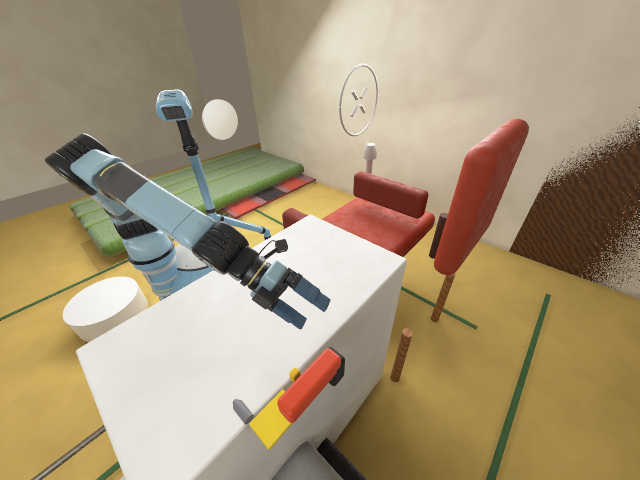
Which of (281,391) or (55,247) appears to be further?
(55,247)

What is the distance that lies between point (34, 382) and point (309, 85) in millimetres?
3384

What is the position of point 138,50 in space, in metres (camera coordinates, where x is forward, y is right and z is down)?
(3.969, -2.673, -2.791)

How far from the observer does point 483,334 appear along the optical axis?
1768mm

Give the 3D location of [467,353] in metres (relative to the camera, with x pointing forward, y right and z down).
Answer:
(1.666, 0.912, 0.702)

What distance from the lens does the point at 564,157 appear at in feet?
6.19

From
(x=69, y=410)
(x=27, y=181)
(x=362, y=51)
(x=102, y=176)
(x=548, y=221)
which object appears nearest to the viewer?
(x=102, y=176)

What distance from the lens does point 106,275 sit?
7.627ft

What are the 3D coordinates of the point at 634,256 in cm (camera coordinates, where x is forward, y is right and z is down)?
(187.7, 219.1, 11.5)

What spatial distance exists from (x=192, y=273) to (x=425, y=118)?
226.9 cm

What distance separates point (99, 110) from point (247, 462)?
198.59 inches

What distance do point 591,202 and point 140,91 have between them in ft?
18.36

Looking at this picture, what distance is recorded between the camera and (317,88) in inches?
118.90

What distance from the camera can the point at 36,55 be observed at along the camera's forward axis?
329.0cm

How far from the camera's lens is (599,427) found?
1337 millimetres

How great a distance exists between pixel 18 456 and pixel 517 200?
11.434 feet

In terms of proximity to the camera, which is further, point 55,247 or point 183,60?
point 183,60

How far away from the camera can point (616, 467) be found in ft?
3.98

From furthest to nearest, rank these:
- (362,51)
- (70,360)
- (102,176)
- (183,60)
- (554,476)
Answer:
(183,60) > (362,51) > (70,360) > (554,476) > (102,176)

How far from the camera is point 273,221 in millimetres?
2946

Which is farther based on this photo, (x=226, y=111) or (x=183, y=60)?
(x=183, y=60)

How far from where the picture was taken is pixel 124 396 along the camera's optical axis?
2.146ft

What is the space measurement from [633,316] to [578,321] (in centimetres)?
39.7
